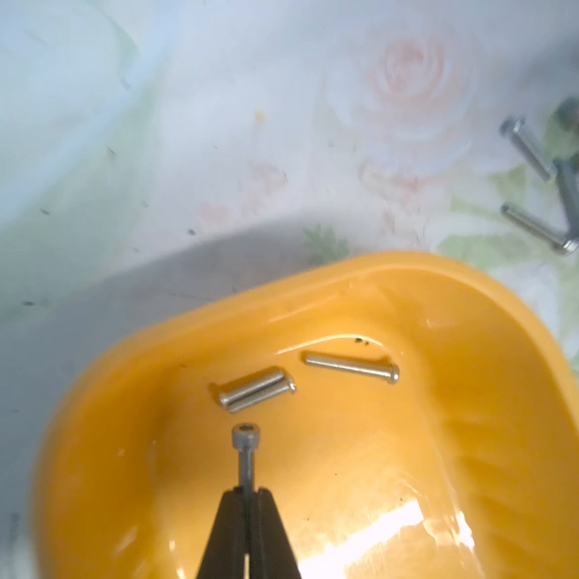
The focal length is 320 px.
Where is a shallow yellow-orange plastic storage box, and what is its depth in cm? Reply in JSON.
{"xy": [450, 473], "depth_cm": 14.8}
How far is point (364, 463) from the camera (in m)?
0.150
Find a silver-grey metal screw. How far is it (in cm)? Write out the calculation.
Location: (515, 129)
Edges: (505, 119), (555, 172)
Size in the image = sqrt((555 - 505)**2 + (172 - 119)**2) = 73 px
Real size ~ 3.6 cm
Distance from the camera = focal length * real size / size in the image = 320 * 3.6 / 73 = 15.8 cm
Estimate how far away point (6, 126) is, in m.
0.181
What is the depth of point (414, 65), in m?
0.179
